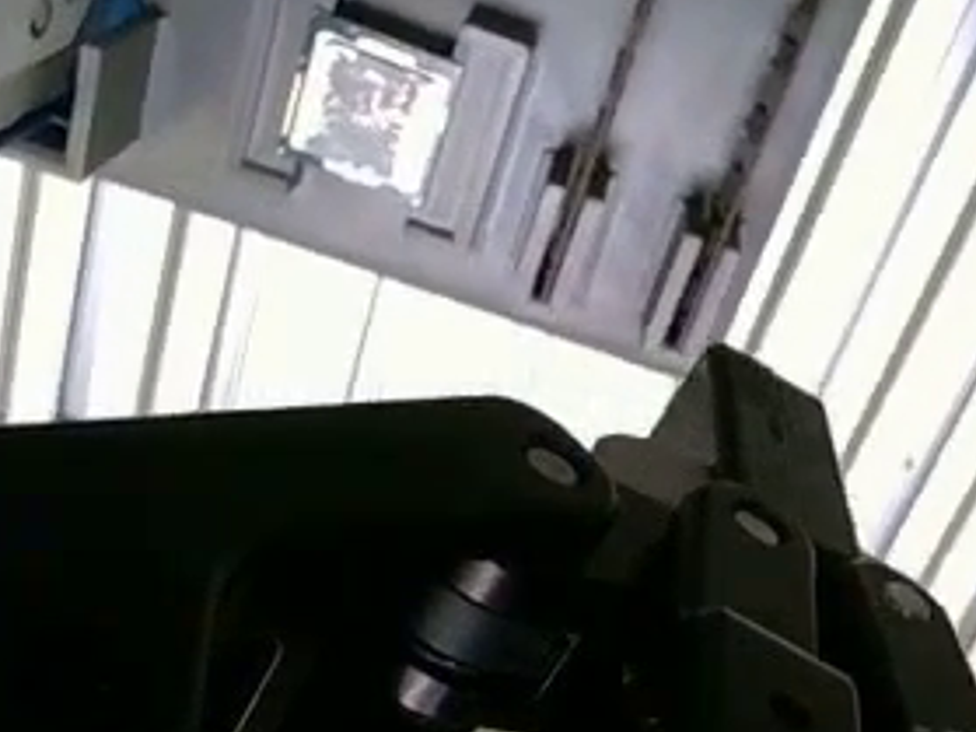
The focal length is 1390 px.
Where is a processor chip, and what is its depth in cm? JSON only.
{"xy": [372, 99], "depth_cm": 33.2}
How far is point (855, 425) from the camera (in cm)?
39.4
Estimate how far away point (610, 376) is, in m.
0.387
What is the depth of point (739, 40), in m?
0.335
